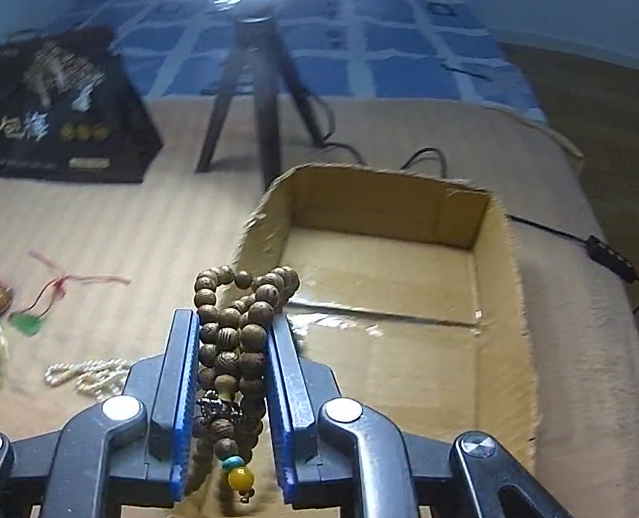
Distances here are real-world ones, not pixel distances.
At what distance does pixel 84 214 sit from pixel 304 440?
384mm

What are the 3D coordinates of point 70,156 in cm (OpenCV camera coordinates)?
(-25.3, -10.3, 39.7)

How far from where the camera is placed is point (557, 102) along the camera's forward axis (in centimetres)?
122.6

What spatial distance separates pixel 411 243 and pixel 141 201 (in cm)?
25.0

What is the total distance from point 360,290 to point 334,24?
0.59m

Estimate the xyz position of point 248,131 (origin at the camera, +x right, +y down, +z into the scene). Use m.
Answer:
(-0.076, -0.140, 0.471)

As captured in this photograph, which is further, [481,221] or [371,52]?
[371,52]

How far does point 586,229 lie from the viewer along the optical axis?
1.282 feet

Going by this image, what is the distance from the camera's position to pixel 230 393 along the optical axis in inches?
4.50

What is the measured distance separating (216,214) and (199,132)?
13.4 cm

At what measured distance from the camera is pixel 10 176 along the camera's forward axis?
41.9 centimetres

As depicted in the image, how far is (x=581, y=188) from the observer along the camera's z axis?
435 millimetres

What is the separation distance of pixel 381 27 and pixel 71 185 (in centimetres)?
59.5

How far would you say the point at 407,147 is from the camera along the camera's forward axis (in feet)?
1.50

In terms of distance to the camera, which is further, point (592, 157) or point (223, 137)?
point (592, 157)

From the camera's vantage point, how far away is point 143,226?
0.38 m

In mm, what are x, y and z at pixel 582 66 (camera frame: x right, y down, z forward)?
(1074, -688, 1412)

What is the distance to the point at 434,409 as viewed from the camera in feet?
0.89

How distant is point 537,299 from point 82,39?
0.45 metres

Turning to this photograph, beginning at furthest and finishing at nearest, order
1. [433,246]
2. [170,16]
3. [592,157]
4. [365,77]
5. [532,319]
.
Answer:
[592,157]
[170,16]
[365,77]
[433,246]
[532,319]

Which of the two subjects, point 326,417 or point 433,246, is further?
point 433,246

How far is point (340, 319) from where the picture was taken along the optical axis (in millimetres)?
314

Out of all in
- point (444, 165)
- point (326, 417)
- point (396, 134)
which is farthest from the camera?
point (396, 134)
